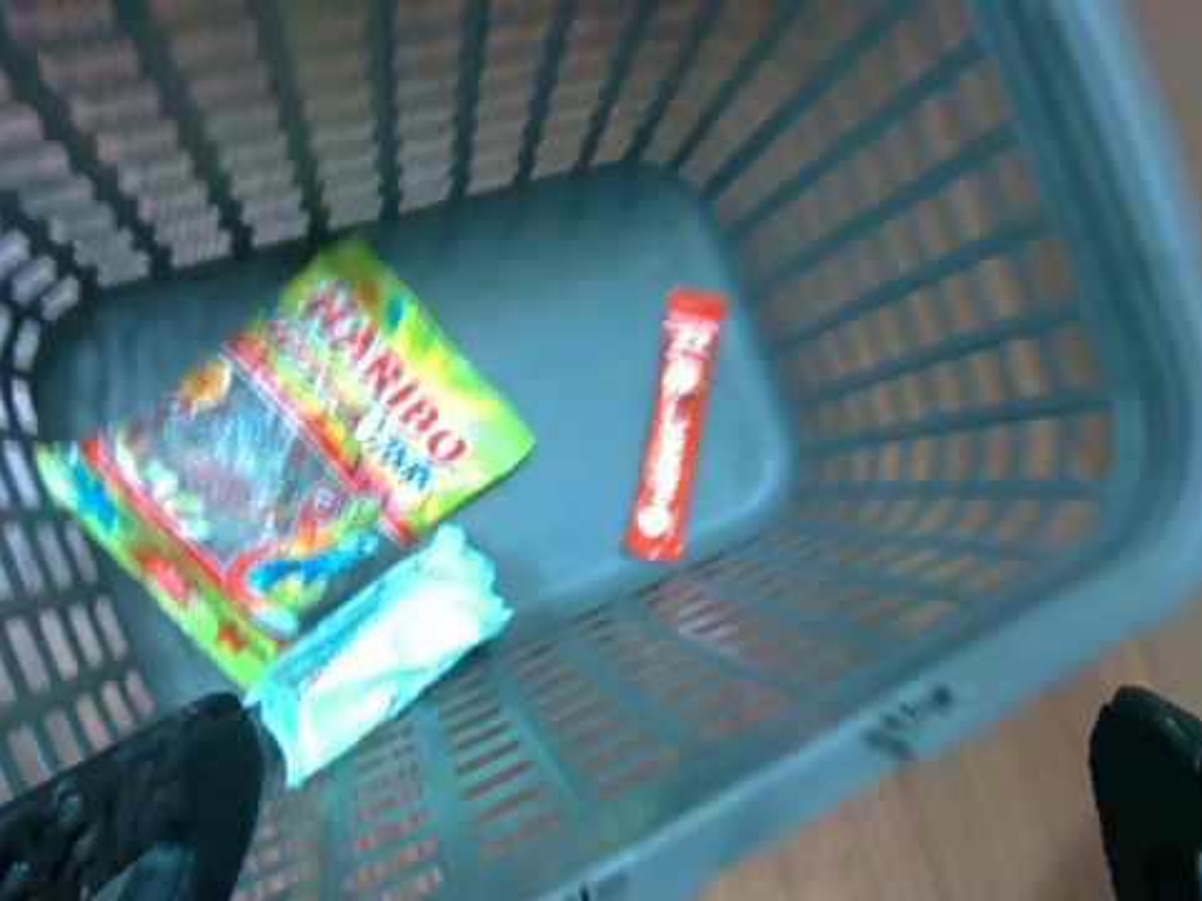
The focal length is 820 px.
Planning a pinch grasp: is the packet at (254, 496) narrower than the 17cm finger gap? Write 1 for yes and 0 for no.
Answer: 1
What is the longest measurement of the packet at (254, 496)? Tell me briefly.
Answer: Approximately 17.6cm.
